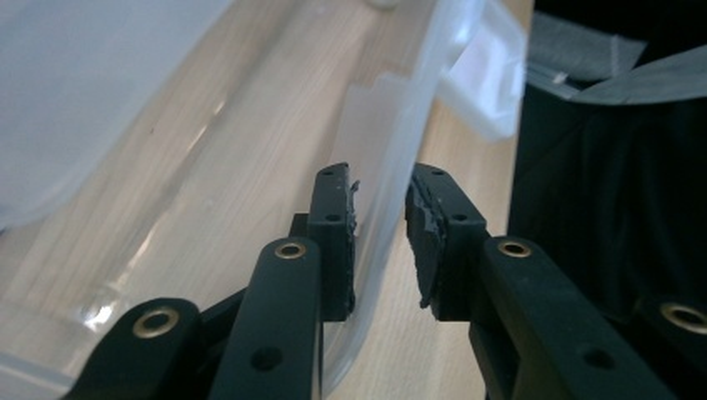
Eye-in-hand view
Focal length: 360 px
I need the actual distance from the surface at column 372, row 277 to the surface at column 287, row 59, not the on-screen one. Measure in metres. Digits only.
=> 0.185
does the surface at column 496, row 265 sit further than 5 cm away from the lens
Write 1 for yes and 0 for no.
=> 1
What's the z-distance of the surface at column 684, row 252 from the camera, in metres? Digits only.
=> 0.212
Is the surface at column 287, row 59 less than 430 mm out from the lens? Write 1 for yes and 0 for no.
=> 1
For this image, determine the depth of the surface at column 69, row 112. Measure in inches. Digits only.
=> 7.4
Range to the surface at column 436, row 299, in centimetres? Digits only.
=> 8.5
